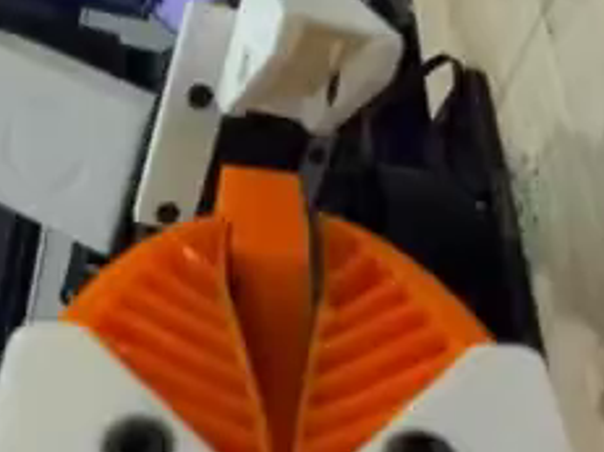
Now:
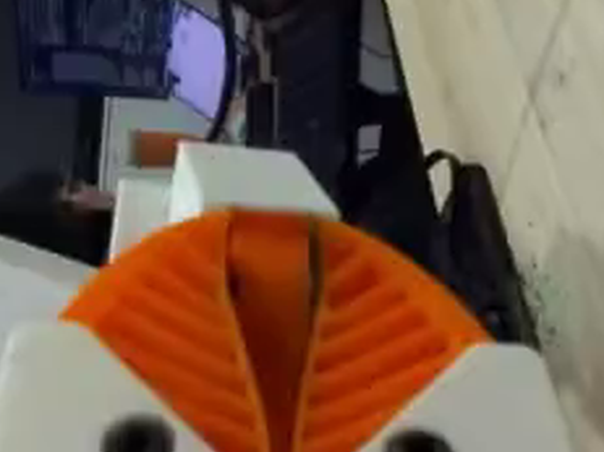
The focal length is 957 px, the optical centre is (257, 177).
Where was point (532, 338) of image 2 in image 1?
[514, 228]
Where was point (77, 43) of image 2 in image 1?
out of view
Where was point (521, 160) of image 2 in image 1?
[525, 67]
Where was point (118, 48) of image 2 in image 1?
out of view
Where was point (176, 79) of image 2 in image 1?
out of view
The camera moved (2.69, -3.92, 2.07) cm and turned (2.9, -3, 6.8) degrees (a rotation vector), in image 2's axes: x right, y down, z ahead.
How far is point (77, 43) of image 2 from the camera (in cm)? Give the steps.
Match in image 1: out of view, so can't triangulate
Depth ≈ 156.1 cm
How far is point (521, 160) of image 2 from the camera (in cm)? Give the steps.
Match in image 1: (525, 67)
Lens distortion: small
Without the rotation = (525, 67) rotated by (-2.9, 3, -6.8) degrees = (566, 80)
Parallax in y = 80 - 160 = -80 px
Pixels from centre = 80 - 177 = -97 px
Depth = (focal length * move down - pixels from centre * move ahead) / parallax = (957 * (-3.92) - (-97) * 2.07) / (-80) = (-3751.44 - (-200.79)) / (-80) = -3550.65 / (-80) = 44.4 cm
